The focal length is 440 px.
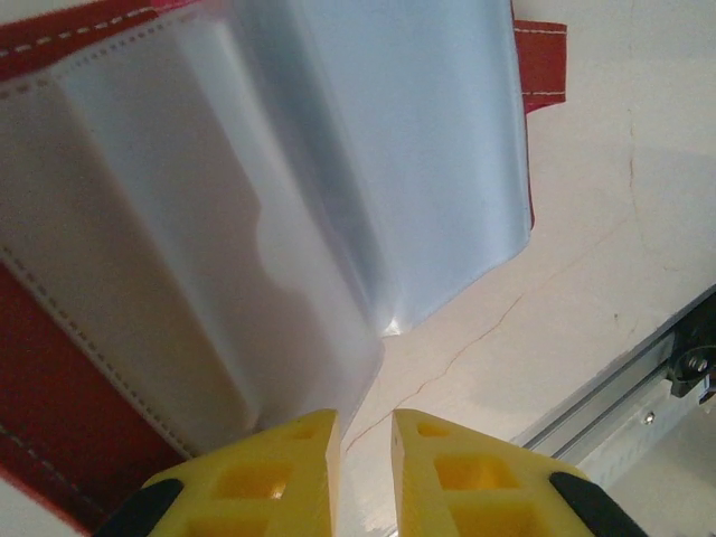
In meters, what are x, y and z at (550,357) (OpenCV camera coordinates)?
(0.094, 0.044, 0.215)

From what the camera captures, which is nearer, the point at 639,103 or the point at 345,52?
the point at 345,52

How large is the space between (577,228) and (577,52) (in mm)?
71

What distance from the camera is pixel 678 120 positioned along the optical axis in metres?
0.201

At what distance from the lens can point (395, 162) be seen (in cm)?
10.9

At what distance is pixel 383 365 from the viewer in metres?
0.152

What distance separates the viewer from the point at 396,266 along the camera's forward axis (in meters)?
0.122

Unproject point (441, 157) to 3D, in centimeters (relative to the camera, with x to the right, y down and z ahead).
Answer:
(2.2, -2.9, 11.6)

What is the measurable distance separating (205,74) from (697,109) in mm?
229

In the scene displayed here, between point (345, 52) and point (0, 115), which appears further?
point (345, 52)

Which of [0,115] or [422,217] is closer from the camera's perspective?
[0,115]

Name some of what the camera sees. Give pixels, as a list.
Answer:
- red folding wallet [45, 380]

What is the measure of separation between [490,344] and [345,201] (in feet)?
0.354

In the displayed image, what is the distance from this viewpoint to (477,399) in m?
0.193

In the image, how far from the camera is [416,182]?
0.376ft

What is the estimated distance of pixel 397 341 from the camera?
0.505 ft

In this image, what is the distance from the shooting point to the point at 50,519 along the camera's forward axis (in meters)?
0.110
